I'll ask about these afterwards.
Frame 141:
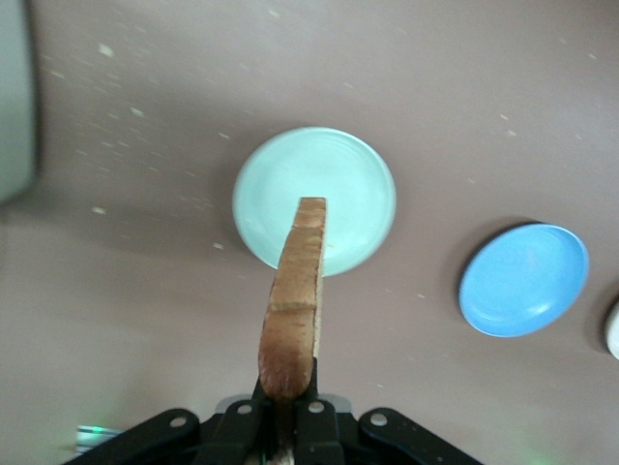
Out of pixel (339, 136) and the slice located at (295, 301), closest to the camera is the slice located at (295, 301).
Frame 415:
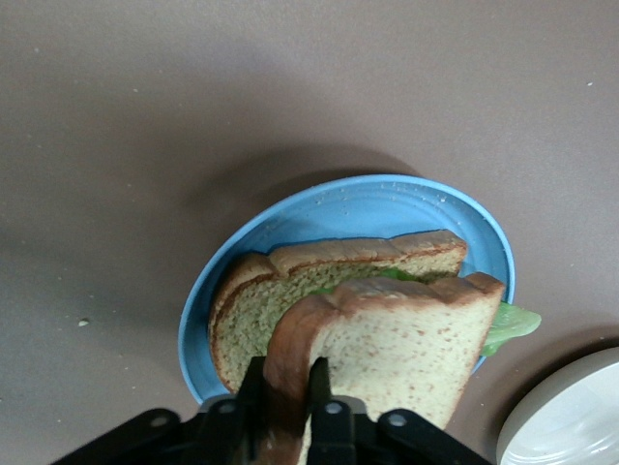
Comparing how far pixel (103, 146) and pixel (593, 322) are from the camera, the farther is pixel (593, 322).
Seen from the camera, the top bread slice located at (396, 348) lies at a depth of 166 mm.
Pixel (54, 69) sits 147 mm from the camera.
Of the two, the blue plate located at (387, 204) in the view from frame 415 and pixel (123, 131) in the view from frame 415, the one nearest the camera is pixel (123, 131) in the view from frame 415.
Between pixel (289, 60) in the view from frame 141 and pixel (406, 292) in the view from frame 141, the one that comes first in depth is pixel (289, 60) in the view from frame 141.
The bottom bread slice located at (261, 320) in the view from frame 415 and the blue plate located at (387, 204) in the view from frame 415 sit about 92 mm from each other.
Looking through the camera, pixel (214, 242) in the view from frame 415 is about 200 mm away.
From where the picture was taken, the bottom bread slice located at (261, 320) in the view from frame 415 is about 201 mm away.
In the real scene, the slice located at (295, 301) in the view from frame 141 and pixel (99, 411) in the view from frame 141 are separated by 648 mm, point to point.
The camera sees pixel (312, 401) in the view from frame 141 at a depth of 122 mm.
